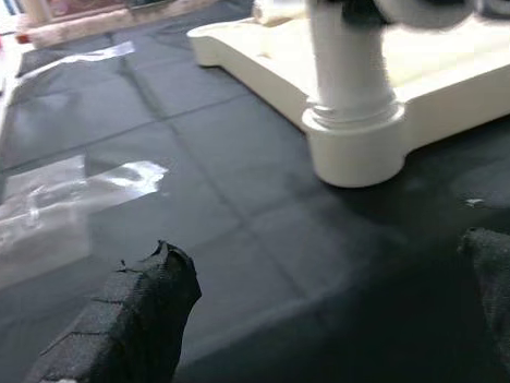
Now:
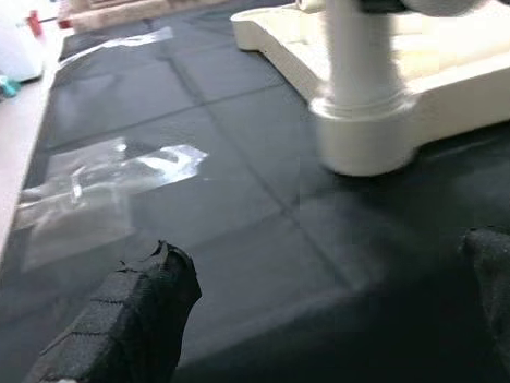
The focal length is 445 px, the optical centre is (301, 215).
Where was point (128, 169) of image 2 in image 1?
[87, 188]
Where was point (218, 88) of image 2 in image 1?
[180, 103]
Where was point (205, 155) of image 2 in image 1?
[166, 171]
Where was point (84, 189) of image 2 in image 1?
[41, 209]
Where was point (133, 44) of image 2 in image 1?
[94, 59]
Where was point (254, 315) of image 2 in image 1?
[213, 331]
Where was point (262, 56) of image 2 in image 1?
[223, 71]
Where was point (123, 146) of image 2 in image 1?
[82, 164]
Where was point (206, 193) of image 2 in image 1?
[167, 209]
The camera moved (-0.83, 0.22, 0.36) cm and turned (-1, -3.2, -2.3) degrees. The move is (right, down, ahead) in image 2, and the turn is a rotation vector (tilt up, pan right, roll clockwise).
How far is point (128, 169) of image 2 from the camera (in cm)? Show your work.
In image 1: (87, 188)
Lens distortion: small
With the camera's turn undone = (87, 188) rotated by (1, 3.2, 2.3) degrees = (118, 173)
Parallax in x = 118 − 128 = -10 px
Pixels from centre = 118 − 301 = -183 px
Depth = (focal length × move right − pixels from centre × move ahead) / parallax = (445 × (-0.83) − (-183) × 0.36) / (-10) = (-369.35 − (-65.88)) / (-10) = -303.47 / (-10) = 30.3 cm
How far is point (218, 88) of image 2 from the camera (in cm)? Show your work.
In image 1: (180, 103)
Lens distortion: small
With the camera's turn undone = (180, 103) rotated by (1, 3.2, 2.3) degrees = (210, 92)
Parallax in x = 210 − 218 = -8 px, too small to triangulate
Depth by eye ≈ 42.4 cm
